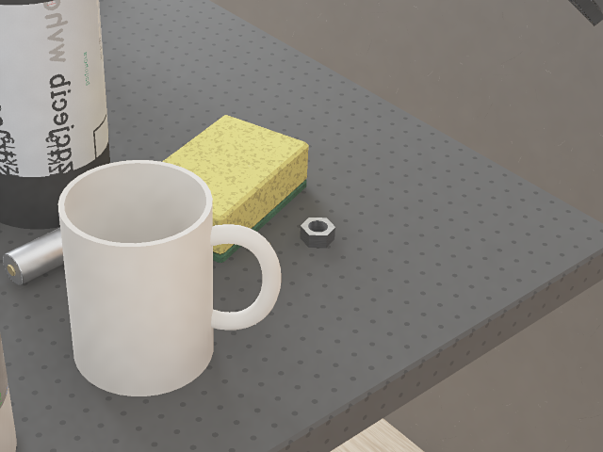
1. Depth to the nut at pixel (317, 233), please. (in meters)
0.713 metres
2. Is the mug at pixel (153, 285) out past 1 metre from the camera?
no
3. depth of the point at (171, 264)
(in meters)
0.559 metres
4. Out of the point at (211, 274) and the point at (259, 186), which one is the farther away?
the point at (259, 186)
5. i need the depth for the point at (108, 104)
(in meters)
0.854 metres
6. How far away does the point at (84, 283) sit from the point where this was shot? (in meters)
0.569 metres
